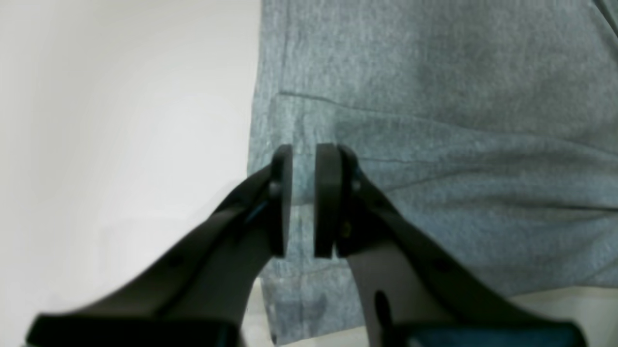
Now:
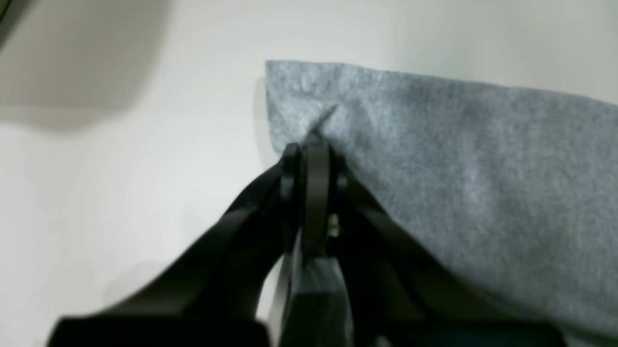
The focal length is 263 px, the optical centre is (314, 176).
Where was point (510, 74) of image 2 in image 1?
out of view
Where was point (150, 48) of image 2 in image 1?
out of view
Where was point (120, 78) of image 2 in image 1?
out of view
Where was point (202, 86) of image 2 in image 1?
out of view
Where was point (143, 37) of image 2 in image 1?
out of view
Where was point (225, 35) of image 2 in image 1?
out of view
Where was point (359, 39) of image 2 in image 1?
out of view
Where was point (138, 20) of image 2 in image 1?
out of view
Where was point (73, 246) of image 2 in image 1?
out of view
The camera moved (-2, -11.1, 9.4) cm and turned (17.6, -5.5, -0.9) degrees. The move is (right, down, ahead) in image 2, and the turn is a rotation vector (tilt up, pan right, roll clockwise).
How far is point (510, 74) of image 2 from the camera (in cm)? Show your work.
Same point in image 1: out of view, so can't triangulate
Estimated depth ≈ 17.3 cm
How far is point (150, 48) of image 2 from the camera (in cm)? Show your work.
Same point in image 1: out of view, so can't triangulate
Estimated depth ≈ 17.5 cm
